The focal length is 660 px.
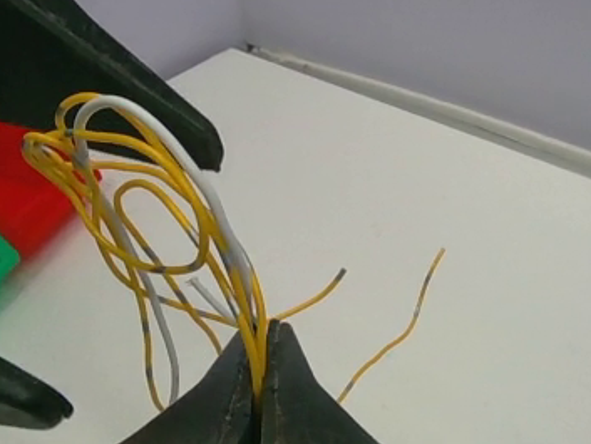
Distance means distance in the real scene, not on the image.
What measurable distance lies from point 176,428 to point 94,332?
45.5 cm

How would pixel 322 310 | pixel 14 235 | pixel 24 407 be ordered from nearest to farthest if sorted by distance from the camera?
pixel 24 407
pixel 322 310
pixel 14 235

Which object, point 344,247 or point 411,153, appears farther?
point 411,153

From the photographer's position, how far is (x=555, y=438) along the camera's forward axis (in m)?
0.410

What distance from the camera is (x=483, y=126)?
2.335ft

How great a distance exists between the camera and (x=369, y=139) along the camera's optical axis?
2.269 feet

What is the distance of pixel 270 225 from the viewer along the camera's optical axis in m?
0.599

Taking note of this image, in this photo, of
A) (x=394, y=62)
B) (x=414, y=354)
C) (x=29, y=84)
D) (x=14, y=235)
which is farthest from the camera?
(x=394, y=62)

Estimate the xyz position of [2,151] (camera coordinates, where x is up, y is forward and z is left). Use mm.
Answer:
(70, 661, 293)

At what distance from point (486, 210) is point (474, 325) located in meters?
0.138

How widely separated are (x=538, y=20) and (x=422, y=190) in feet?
0.622

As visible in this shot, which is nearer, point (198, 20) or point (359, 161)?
point (359, 161)

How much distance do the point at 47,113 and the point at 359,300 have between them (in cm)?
37.5

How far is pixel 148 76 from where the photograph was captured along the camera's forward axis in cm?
15.5

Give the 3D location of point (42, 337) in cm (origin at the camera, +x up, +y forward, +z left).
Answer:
(-9.1, 51.5, 19.9)

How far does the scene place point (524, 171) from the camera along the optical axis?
2.058ft

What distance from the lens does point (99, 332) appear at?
1.687 ft

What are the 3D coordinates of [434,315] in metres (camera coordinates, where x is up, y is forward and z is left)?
(-0.071, 0.497, -0.104)

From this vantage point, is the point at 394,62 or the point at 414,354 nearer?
the point at 414,354

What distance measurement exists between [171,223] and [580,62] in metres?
0.403

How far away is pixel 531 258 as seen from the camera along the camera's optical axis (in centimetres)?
53.5

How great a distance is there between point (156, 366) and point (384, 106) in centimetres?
40.5

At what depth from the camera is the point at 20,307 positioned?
542 millimetres
